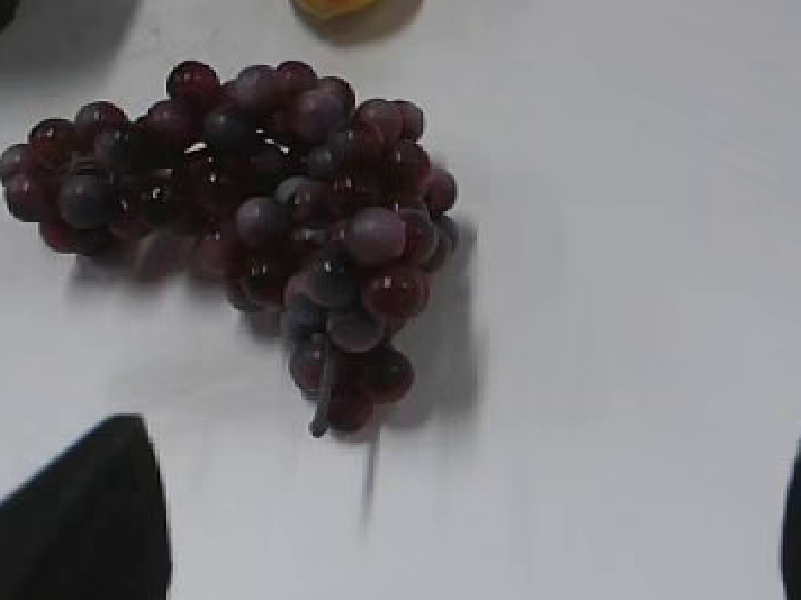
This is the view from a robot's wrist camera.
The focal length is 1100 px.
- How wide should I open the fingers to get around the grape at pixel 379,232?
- Approximately 1.8 centimeters
